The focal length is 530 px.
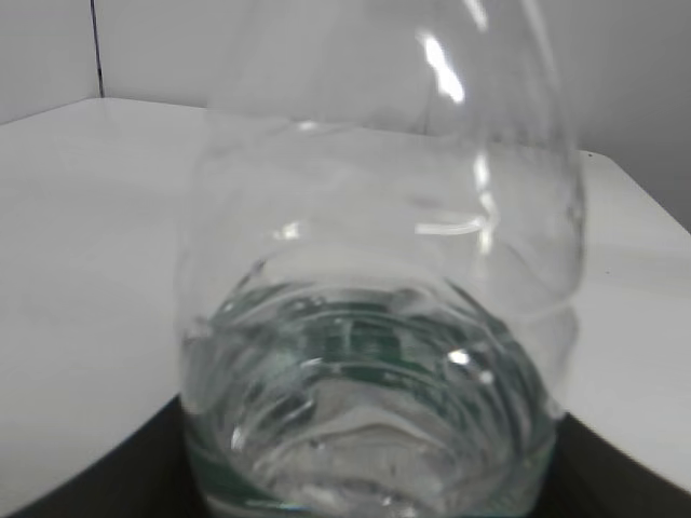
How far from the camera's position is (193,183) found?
38.9 cm

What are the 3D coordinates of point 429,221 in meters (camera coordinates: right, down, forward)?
(0.056, -0.013, 0.357)

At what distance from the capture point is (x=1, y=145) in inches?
17.26

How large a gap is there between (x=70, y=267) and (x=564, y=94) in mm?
436

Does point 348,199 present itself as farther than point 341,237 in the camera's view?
Yes

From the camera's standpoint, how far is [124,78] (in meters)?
0.606

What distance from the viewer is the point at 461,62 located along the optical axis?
1.592 ft

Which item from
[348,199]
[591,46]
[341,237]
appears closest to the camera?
[341,237]

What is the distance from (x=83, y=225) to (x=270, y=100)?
0.239 m

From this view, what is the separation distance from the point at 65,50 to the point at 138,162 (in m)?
0.218

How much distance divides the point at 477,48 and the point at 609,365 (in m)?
0.339

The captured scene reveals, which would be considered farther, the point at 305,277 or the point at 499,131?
the point at 499,131

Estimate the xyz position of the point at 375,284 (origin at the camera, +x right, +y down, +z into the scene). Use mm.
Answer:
(15, 23, 278)

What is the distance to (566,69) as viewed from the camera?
48.8 cm

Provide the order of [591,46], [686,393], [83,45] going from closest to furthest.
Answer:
[686,393], [591,46], [83,45]

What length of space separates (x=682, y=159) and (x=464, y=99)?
214mm

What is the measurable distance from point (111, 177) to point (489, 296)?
0.284 m

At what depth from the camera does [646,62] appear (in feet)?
1.551

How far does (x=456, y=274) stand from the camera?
0.966 feet

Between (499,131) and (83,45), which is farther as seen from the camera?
(83,45)

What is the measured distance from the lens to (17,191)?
358mm

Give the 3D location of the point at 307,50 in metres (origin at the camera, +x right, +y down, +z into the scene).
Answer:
(-0.036, -0.181, 0.505)

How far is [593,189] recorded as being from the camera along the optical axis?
438mm
